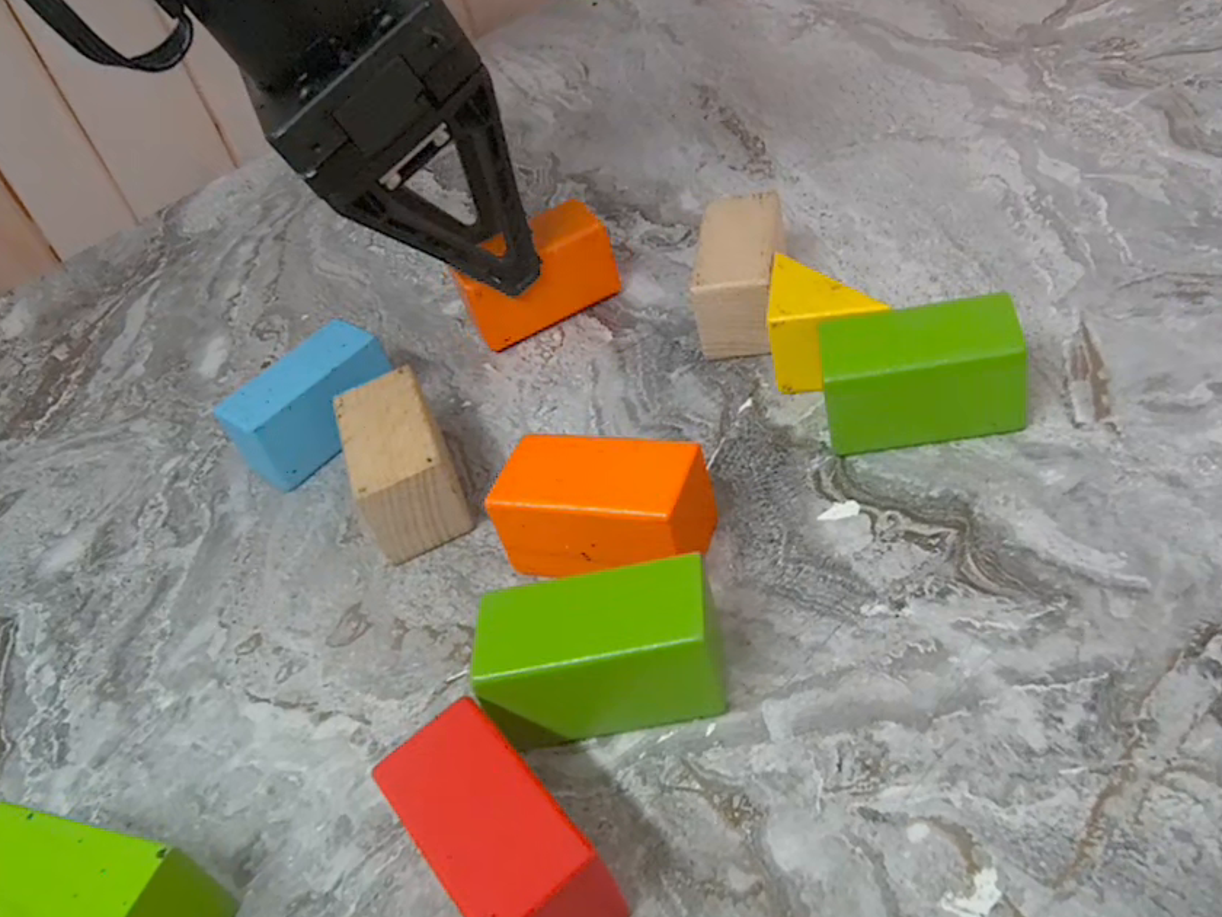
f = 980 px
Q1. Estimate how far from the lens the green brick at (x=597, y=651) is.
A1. 9.4 inches

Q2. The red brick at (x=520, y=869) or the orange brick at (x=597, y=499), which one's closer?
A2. the red brick

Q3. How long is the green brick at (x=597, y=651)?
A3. 2.4 inches

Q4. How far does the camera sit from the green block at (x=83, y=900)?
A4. 8.6 inches

